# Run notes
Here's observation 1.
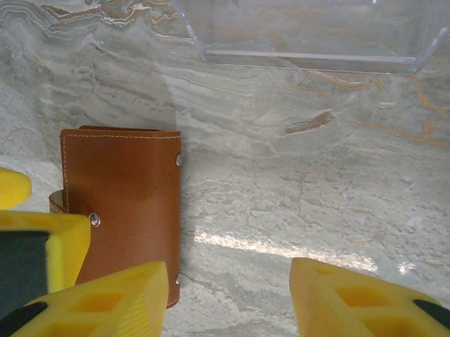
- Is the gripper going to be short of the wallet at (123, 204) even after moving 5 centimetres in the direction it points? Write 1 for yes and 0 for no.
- 1
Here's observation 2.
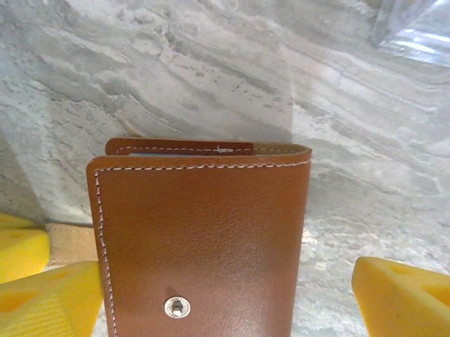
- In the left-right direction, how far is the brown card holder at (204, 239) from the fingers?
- 0.8 centimetres left
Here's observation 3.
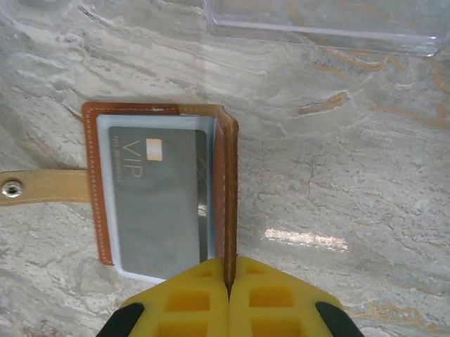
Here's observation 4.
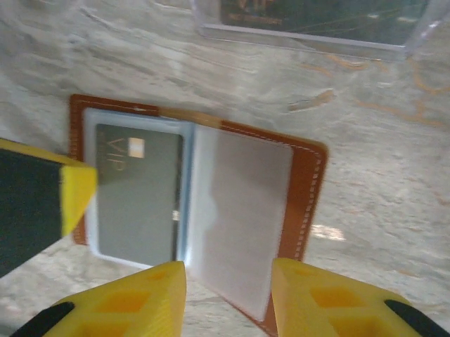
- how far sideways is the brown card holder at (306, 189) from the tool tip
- 4.2 centimetres right
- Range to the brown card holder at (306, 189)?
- about 14.5 centimetres
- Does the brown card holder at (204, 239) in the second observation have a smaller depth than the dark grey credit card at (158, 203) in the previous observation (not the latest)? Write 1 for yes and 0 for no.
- 1
